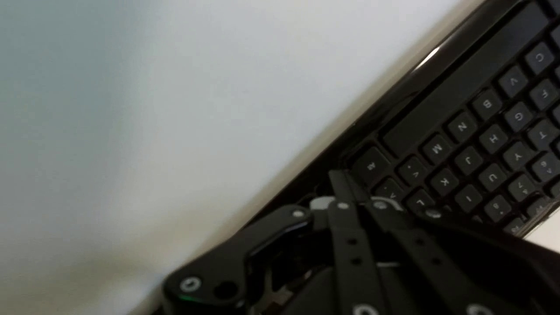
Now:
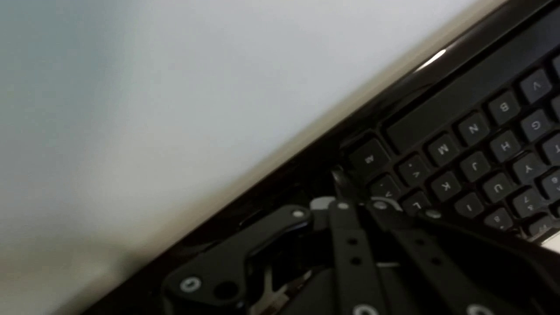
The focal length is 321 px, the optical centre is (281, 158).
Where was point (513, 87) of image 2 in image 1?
[493, 85]
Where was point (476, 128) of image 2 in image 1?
[464, 126]
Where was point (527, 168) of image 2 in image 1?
[517, 156]
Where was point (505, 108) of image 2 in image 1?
[488, 105]
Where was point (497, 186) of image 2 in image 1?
[491, 176]
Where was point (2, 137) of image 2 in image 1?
[41, 187]
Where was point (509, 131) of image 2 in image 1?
[495, 125]
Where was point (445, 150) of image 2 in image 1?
[439, 149]
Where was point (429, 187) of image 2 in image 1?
[429, 184]
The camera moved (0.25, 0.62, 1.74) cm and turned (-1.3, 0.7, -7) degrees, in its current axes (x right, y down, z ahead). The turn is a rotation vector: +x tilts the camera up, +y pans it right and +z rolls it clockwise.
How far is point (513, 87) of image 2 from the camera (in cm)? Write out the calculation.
Same point in image 1: (493, 85)
Lens distortion: small
Corrected for the turn = (493, 85) rotated by (1.3, -0.7, 7) degrees = (496, 104)
Shift in x = 496 - 513 = -17 px
Pixels from centre = 496 - 281 = 215 px
Depth = (focal length * move right - pixels from centre * move ahead) / shift = (321 * 0.25 - 215 * 1.74) / (-17) = (80.25 - 374.1) / (-17) = -293.85 / (-17) = 17.3 cm
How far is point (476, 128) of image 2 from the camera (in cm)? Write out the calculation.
Same point in image 1: (464, 126)
Lens distortion: small
Corrected for the turn = (464, 126) rotated by (1.3, -0.7, 7) degrees = (462, 141)
Shift in x = 462 - 476 = -14 px
Pixels from centre = 462 - 281 = 181 px
Depth = (focal length * move right - pixels from centre * move ahead) / shift = (321 * 0.25 - 181 * 1.74) / (-14) = (80.25 - 314.94) / (-14) = -234.69 / (-14) = 16.8 cm
